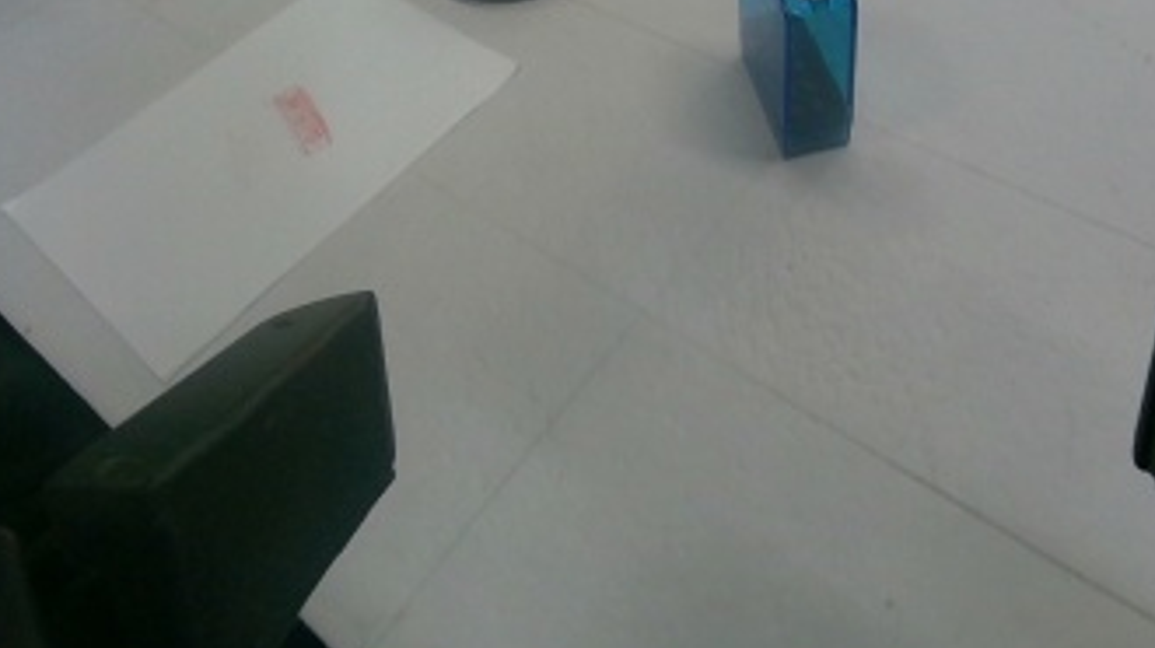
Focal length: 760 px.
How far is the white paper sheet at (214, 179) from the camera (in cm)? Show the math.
True size ≈ 14.6 cm
Endpoints: (85, 294), (411, 7)
Size in pixels = sqrt((411 - 85)^2 + (294 - 7)^2) = 434 px
Distance = focal length * true size / size in pixels = 760 * 14.6 / 434 = 25.6 cm
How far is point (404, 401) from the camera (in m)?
0.203
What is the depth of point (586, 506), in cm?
18.4
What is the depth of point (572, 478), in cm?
18.8
